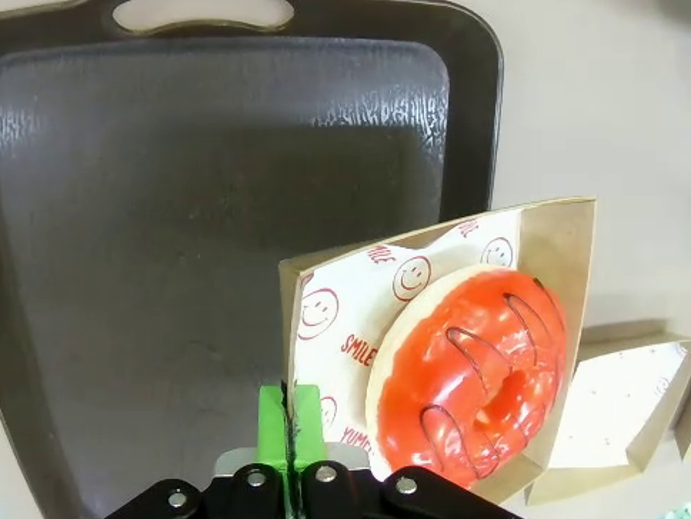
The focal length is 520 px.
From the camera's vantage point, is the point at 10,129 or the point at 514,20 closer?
the point at 10,129

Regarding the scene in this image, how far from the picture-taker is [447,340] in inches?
6.37

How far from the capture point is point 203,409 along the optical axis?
1.025 feet

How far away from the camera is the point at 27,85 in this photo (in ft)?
0.729

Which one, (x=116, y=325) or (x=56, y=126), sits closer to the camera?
(x=56, y=126)

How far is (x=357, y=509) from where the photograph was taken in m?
0.089

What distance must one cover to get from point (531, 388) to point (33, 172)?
0.853ft

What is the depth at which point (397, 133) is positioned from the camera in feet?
0.883

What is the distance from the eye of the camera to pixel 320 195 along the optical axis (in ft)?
0.902

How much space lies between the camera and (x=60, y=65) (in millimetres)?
223

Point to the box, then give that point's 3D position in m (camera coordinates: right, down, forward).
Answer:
(571, 243), at (0.090, -0.006, 0.193)

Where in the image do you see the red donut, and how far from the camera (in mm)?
[470, 375], 162 mm

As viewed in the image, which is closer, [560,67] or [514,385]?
[514,385]

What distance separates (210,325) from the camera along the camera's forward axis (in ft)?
0.955

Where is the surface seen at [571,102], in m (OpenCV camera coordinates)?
(0.139, -0.094, 0.284)

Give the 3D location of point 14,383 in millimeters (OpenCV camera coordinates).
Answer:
(-209, 81, 276)

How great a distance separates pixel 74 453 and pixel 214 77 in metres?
0.269

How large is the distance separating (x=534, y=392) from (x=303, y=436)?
99mm

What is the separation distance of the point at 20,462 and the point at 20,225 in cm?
17.7
